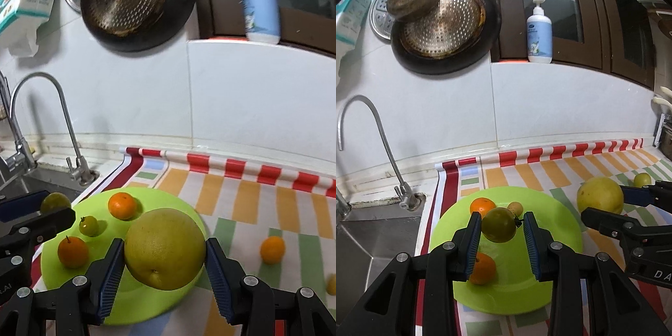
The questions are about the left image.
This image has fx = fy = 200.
width of the large yellow pomelo at pixel 165,247 in scene (m)	0.046
depth to the large yellow pomelo at pixel 165,247 (m)	0.098
